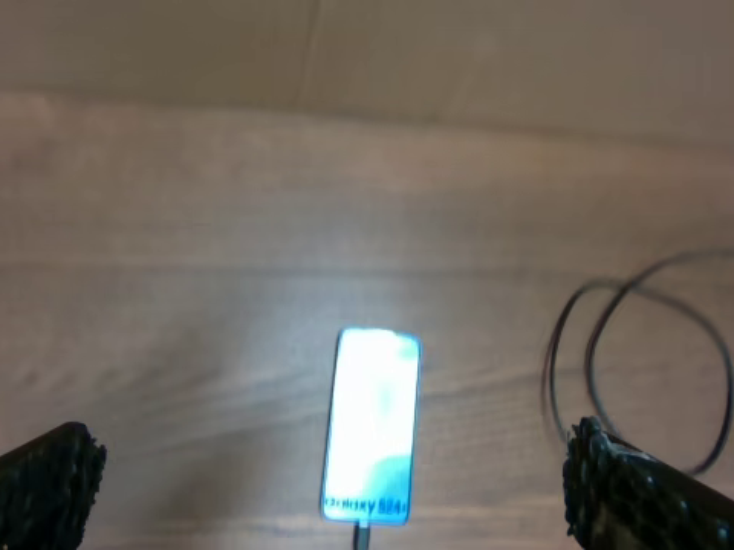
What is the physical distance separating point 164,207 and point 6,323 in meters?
0.159

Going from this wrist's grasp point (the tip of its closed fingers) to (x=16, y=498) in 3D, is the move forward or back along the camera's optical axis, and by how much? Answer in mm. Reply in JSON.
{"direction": "back", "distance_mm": 24}

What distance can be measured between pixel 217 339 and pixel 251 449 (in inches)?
3.82

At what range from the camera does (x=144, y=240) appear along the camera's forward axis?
16.92 inches

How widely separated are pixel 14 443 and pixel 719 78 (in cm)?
70.4

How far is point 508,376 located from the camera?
1.580 feet

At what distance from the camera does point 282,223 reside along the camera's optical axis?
0.464m

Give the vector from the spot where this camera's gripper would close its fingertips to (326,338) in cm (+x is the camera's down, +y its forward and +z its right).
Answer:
(2.3, 35.3, -3.1)

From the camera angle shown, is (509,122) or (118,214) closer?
(118,214)

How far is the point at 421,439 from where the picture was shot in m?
0.447

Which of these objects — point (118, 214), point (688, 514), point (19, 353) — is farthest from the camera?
point (118, 214)

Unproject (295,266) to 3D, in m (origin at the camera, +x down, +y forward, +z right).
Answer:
(-0.008, 0.458, -0.066)

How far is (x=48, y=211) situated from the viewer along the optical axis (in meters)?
0.416

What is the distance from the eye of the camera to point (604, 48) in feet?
1.454

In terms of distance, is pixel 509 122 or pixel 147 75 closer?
pixel 147 75

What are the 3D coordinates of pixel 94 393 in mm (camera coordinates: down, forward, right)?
(97, 391, -223)

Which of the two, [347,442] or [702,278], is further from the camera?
[702,278]

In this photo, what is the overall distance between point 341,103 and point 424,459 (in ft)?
1.140

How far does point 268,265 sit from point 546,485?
32.6cm

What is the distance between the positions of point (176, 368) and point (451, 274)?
0.883 feet

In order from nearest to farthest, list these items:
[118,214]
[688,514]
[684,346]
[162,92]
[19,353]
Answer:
[688,514], [19,353], [118,214], [162,92], [684,346]

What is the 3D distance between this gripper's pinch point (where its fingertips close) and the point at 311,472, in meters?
0.351

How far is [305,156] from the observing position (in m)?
0.487

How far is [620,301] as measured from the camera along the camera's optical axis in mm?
532

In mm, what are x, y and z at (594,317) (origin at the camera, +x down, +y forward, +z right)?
(43, 519, 231)

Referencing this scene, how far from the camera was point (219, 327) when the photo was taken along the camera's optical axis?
42.8 cm

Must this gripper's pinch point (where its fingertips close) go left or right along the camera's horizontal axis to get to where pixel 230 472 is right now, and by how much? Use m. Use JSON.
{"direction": "left", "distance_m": 0.107}
